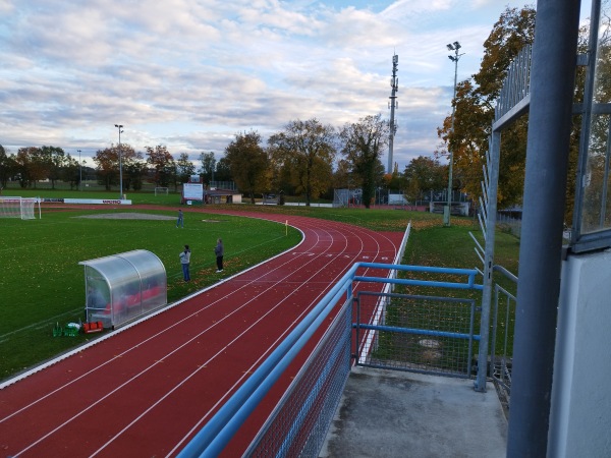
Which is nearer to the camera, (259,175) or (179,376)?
(179,376)

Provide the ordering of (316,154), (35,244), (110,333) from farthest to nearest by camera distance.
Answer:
(316,154) → (35,244) → (110,333)

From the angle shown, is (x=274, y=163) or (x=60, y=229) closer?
(x=60, y=229)

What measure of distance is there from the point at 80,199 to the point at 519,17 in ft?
234

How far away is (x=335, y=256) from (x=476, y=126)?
9.58m

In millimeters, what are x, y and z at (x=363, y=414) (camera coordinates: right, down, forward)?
(534, 1726, 4348)

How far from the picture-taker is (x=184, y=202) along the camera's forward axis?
66875 mm

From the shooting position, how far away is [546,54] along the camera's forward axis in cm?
218

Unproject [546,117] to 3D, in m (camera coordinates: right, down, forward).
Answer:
(1.13, -0.52, 2.19)

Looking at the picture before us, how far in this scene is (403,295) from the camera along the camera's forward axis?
5492mm

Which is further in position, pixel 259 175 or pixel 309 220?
pixel 259 175

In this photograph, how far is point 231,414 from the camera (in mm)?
2037

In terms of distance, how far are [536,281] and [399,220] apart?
150 ft

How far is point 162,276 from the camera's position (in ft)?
46.9

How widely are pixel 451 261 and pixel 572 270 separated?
69.2 feet

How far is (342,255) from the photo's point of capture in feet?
82.5

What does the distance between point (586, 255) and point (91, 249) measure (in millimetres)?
26390

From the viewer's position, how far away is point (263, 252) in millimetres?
25344

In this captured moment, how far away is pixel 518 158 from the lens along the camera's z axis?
51.9ft

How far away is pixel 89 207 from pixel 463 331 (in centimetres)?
6204

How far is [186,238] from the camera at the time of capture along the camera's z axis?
30625 millimetres

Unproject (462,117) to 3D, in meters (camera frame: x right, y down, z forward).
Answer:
(6.53, -4.63, 19.42)

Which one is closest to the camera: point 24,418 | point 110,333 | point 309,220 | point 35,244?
point 24,418
